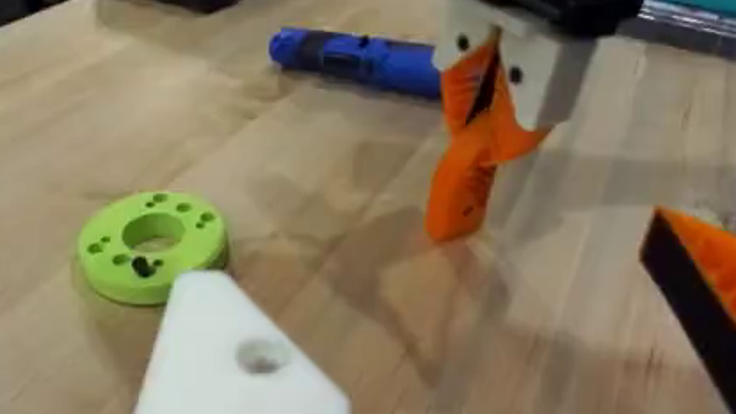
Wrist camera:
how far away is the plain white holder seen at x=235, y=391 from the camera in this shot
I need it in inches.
3.8 in.

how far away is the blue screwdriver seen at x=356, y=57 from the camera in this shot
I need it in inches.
23.3 in.

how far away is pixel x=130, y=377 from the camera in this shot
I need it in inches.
13.2 in.

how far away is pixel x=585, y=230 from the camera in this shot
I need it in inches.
18.4 in.

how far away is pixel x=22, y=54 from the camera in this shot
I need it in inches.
24.1 in.

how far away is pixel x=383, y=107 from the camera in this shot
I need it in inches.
23.1 in.

